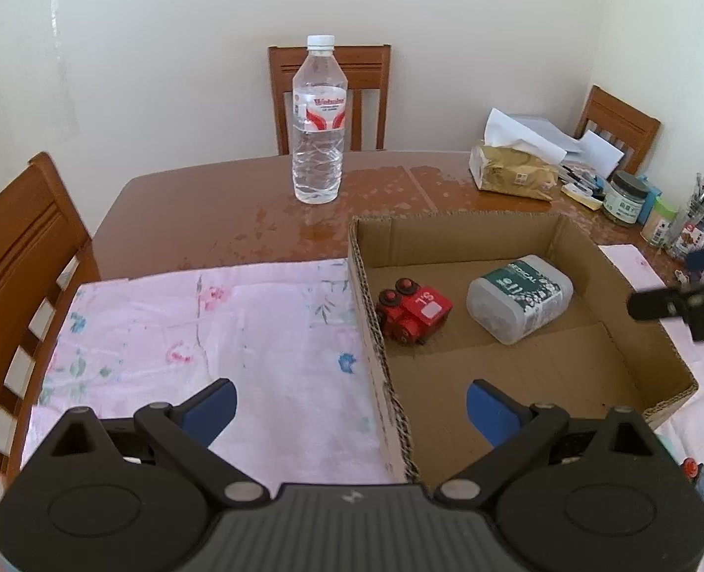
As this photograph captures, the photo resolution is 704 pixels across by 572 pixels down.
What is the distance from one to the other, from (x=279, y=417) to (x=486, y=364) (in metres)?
0.169

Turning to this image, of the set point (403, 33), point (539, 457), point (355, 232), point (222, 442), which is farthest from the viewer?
point (403, 33)

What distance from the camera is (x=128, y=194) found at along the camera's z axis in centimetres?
51.0

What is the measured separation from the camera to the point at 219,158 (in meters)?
1.183

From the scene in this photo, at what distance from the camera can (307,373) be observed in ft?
0.945

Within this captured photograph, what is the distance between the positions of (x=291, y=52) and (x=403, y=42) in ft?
1.253

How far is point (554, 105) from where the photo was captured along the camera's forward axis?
1.264 m

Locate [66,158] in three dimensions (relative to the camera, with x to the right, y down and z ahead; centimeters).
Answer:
(-107.0, -48.7, 101.2)

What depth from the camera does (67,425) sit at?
2.70 inches

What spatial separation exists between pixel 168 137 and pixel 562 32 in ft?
5.155

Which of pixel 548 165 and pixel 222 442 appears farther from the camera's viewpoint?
pixel 548 165

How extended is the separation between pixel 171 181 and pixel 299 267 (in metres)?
0.327

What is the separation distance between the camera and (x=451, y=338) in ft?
1.002

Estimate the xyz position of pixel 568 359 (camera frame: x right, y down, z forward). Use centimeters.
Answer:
(19.3, 6.5, 28.3)

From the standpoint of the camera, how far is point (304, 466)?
23.0 centimetres

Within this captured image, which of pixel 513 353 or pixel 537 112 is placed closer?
pixel 513 353

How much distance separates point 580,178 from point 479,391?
668mm

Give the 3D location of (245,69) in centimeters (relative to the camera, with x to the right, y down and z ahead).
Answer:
(-34.0, -69.9, 100.2)

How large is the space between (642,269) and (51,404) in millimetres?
735

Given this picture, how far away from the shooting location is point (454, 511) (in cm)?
5.2

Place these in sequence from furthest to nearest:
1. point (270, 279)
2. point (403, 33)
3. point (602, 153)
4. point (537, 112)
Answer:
1. point (537, 112)
2. point (602, 153)
3. point (403, 33)
4. point (270, 279)

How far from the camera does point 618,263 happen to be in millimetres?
424

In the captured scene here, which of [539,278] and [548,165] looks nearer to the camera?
[539,278]
